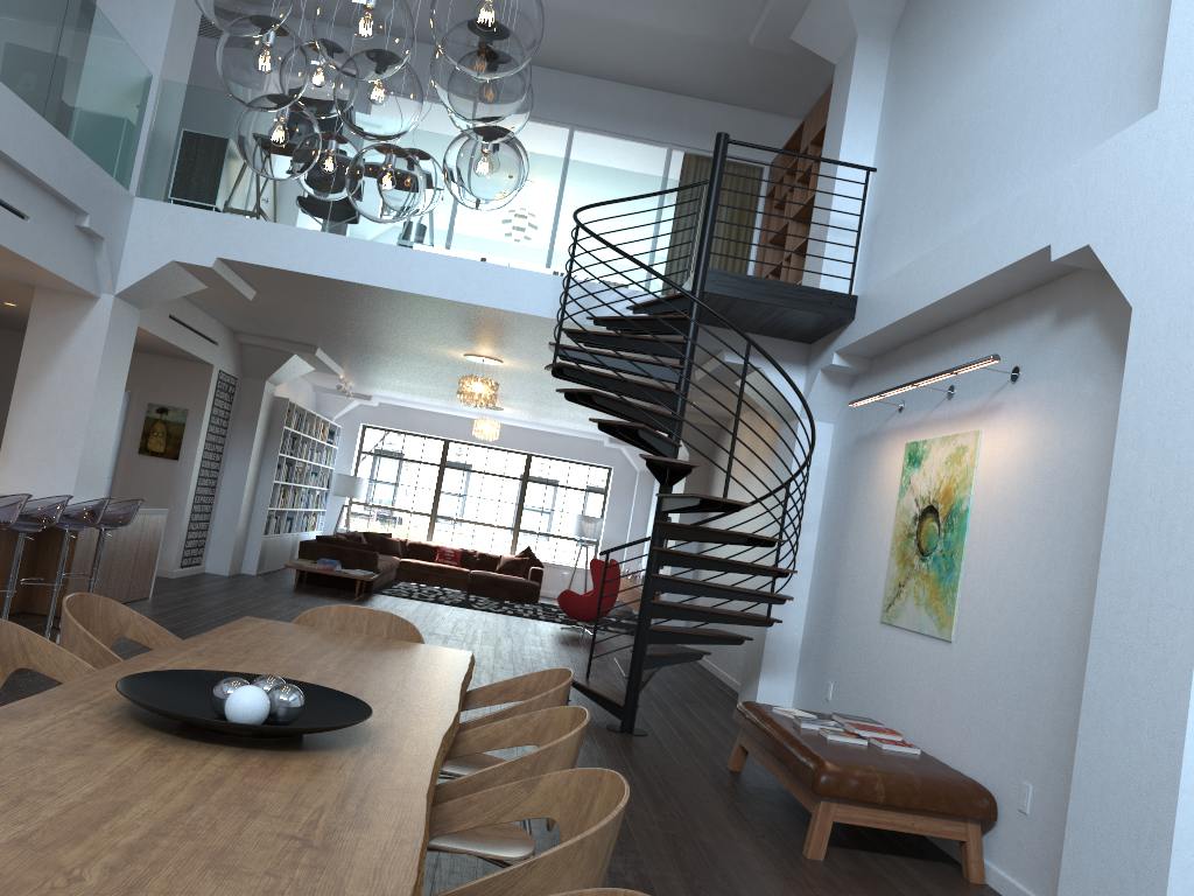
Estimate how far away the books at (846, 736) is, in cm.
560.6
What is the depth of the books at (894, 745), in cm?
560.2
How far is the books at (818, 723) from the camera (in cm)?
586.5
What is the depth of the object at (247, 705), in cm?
239.3
